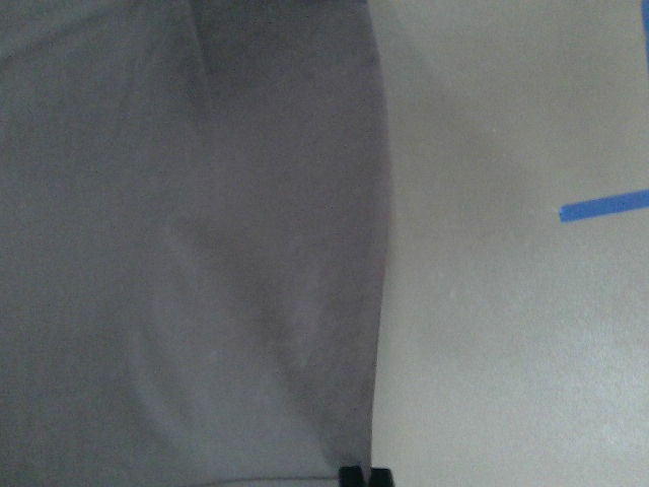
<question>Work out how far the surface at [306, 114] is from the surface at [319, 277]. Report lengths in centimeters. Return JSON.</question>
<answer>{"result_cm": 10.2}</answer>
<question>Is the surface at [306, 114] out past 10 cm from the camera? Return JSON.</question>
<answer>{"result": true}</answer>
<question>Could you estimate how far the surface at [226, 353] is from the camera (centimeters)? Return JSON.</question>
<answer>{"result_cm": 29.5}</answer>
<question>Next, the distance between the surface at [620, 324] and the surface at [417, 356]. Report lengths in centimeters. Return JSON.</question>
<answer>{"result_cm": 12.1}</answer>
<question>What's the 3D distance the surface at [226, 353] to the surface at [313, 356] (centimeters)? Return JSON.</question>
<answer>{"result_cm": 5.6}</answer>
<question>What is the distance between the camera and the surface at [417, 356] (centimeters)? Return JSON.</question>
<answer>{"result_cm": 30.9}</answer>
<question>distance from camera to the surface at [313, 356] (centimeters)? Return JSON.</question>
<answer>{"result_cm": 28.6}</answer>
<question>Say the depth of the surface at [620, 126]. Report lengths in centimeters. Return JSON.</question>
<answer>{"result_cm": 25.8}</answer>
